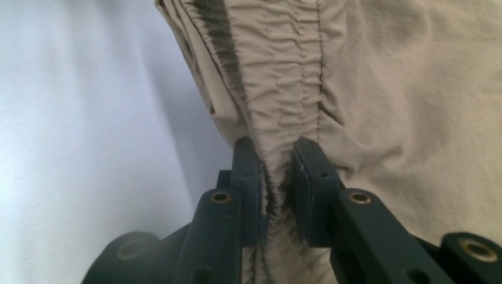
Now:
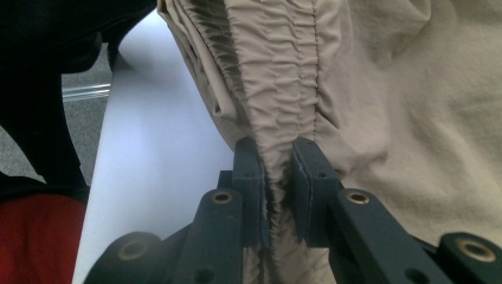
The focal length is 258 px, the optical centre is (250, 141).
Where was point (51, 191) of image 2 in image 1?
out of view
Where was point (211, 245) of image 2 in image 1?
on the gripper
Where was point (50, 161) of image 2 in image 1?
out of view
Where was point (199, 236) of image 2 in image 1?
on the gripper
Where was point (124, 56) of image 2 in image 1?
out of view
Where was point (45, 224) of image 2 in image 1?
out of view
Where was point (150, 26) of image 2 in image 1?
out of view
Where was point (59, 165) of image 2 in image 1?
out of view
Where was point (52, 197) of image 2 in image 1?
out of view
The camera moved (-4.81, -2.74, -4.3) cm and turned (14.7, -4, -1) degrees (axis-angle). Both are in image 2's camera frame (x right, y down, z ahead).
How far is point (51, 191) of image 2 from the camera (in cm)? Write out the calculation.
Match in image 1: out of view, so can't triangulate
Depth by eye ~ 37.4 cm
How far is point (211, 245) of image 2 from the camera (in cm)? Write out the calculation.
Match in image 1: it moves with the camera, so can't triangulate
Depth by eye ~ 5.3 cm
